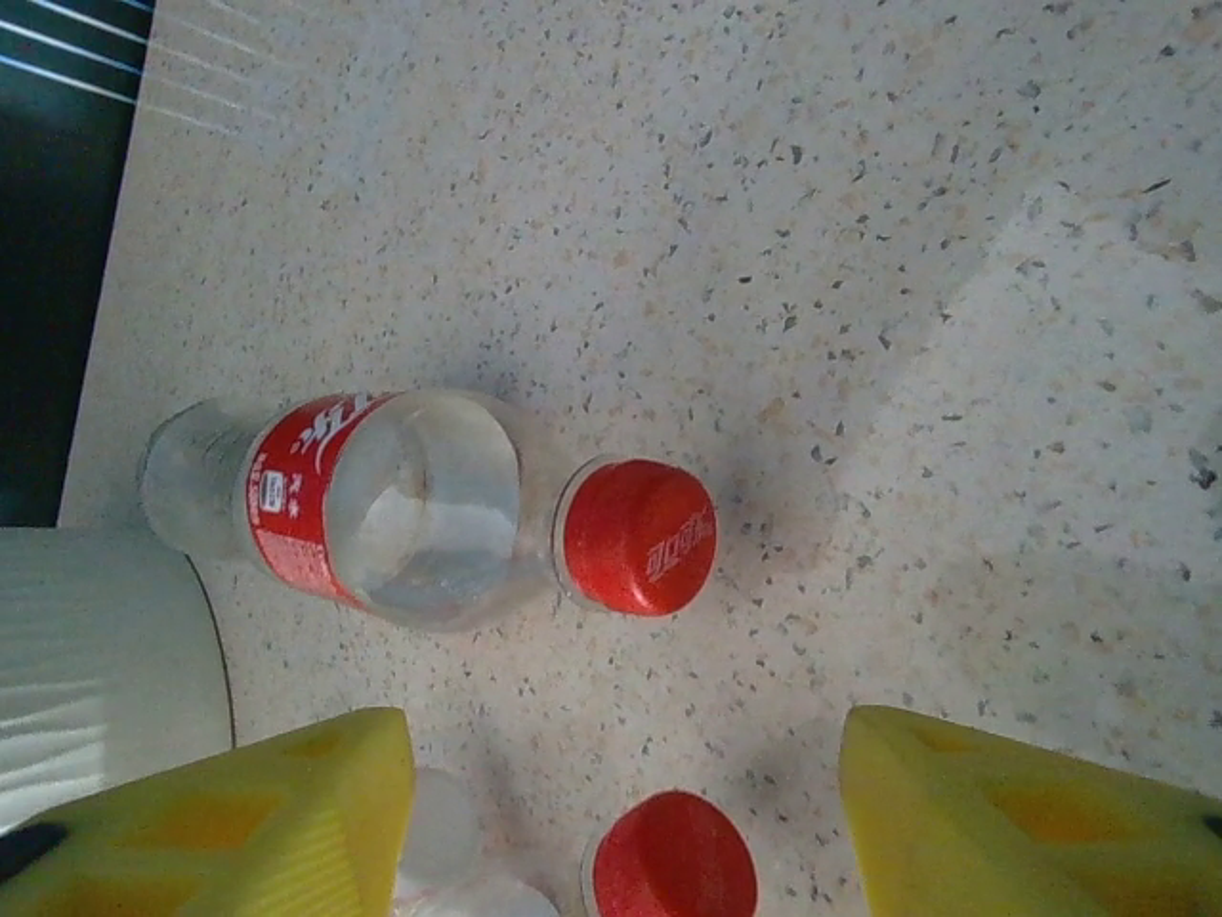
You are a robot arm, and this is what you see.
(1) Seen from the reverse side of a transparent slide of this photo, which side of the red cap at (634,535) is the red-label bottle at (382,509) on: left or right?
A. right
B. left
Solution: A
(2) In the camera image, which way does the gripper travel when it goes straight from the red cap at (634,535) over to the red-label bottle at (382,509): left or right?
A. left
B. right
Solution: A
